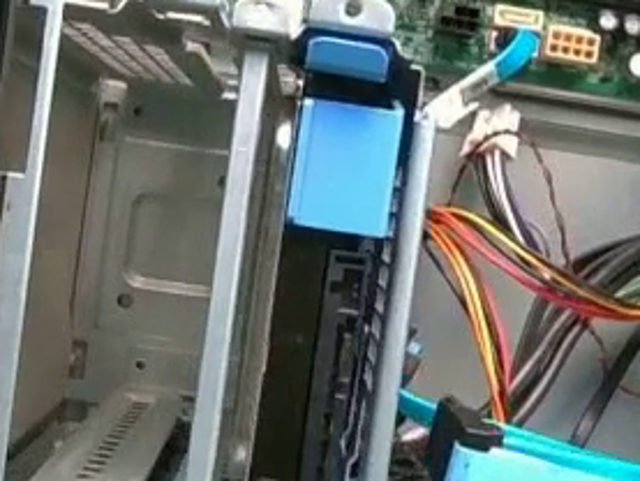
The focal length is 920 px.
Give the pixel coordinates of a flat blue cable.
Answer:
(544, 475)

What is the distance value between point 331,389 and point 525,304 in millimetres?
170

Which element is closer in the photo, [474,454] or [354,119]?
[474,454]

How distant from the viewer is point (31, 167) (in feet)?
0.587

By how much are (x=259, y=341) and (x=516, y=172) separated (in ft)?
0.585

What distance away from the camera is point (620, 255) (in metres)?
0.296

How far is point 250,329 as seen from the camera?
0.655 ft

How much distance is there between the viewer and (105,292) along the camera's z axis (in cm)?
34.6

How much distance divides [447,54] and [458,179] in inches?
1.80

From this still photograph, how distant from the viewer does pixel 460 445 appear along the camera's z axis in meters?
0.162

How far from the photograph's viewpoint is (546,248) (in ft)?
1.063

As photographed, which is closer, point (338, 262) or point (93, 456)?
point (338, 262)

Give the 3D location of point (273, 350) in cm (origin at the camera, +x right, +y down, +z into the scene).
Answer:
(-1.0, 2.3, 19.6)

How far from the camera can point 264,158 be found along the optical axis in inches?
7.80

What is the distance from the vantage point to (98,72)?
0.326 metres

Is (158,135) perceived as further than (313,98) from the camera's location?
Yes

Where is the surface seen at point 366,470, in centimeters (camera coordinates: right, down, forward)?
(1.0, 5.1, 20.4)

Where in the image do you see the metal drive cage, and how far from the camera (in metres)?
(116, 278), 0.346 metres

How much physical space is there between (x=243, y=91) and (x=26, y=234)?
0.173ft
